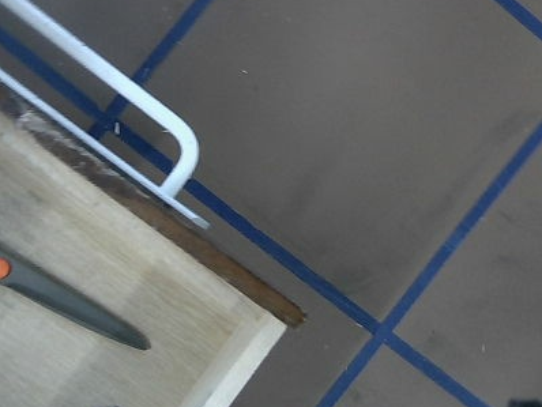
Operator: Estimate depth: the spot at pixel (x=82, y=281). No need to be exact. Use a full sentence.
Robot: The depth of the spot at pixel (x=82, y=281) is 31 centimetres.
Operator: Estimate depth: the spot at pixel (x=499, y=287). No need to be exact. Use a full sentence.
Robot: The depth of the spot at pixel (x=499, y=287) is 46 centimetres.
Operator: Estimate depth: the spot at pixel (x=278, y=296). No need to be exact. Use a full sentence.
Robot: The depth of the spot at pixel (x=278, y=296) is 26 centimetres.
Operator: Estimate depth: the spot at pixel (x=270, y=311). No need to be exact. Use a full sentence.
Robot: The depth of the spot at pixel (x=270, y=311) is 26 centimetres.
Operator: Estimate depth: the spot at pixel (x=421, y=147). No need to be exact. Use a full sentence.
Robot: The depth of the spot at pixel (x=421, y=147) is 44 centimetres.
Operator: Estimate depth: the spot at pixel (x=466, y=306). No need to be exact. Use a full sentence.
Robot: The depth of the spot at pixel (x=466, y=306) is 45 centimetres.
